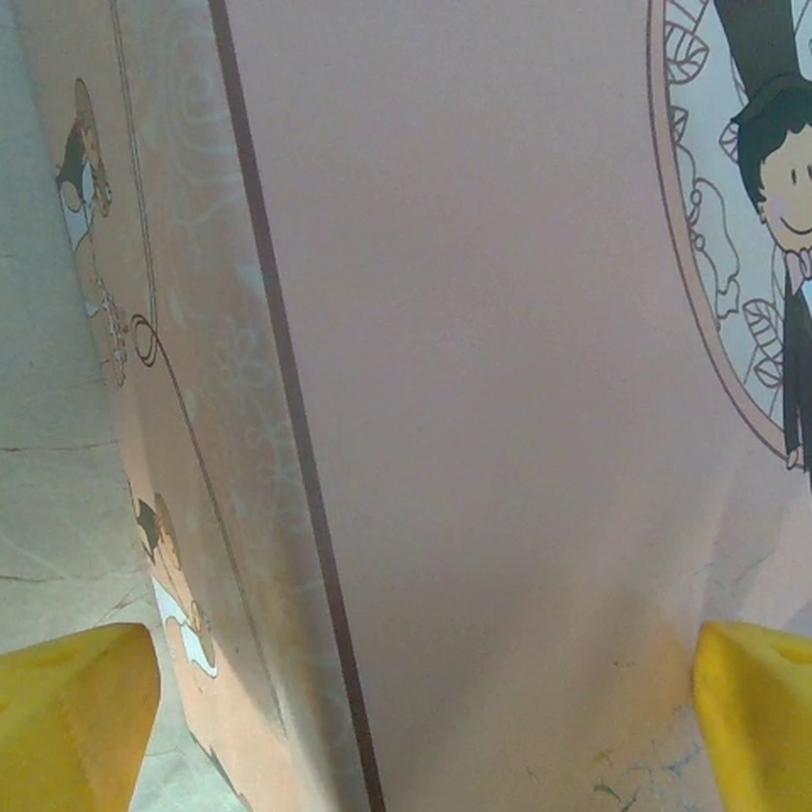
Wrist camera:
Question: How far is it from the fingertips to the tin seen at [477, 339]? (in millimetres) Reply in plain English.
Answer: The gap between the jaw tips and the tin seen at [477, 339] is about 48 millimetres.

